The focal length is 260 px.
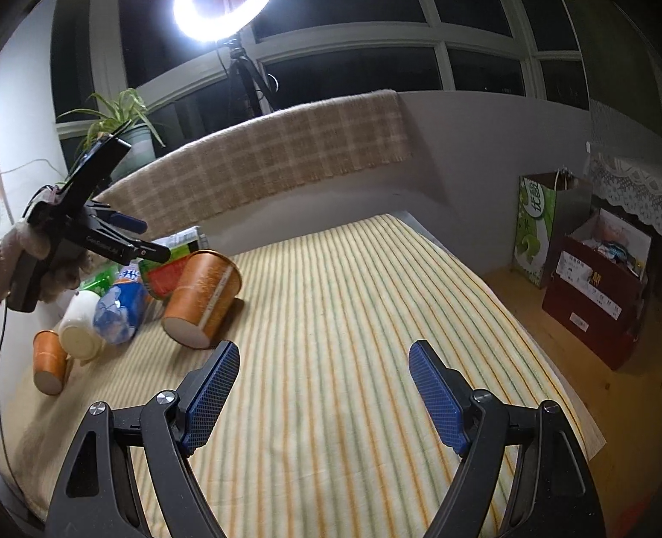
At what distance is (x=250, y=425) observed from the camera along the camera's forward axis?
15.2 cm

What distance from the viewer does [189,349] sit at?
23.0cm

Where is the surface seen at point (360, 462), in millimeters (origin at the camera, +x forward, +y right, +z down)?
(120, 18, 110)

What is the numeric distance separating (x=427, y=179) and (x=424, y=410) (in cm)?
41.0

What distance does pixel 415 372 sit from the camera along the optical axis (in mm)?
104

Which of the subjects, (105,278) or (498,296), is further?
(498,296)

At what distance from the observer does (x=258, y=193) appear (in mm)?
403

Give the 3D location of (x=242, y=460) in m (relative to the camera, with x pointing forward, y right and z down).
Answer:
(0.129, -0.057, 0.123)

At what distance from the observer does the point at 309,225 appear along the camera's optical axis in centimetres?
44.2

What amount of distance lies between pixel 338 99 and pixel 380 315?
0.332 meters

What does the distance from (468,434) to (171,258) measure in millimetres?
339

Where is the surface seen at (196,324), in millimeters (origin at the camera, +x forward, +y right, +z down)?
(203, -117, 48)

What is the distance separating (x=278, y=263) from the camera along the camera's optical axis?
34.0cm

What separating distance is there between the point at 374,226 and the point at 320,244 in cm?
8.1

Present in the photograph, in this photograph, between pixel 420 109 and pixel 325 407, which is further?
pixel 420 109

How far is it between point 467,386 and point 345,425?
96 mm

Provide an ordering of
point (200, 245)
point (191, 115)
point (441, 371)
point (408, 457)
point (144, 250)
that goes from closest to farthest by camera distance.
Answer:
point (441, 371) < point (408, 457) < point (144, 250) < point (200, 245) < point (191, 115)

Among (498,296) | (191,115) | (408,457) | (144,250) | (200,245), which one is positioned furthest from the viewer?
(191,115)

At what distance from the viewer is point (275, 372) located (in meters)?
0.191

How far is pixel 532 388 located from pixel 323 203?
38.8cm

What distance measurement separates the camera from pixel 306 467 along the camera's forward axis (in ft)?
0.400

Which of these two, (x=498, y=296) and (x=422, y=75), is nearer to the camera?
(x=498, y=296)

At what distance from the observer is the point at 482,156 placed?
429mm
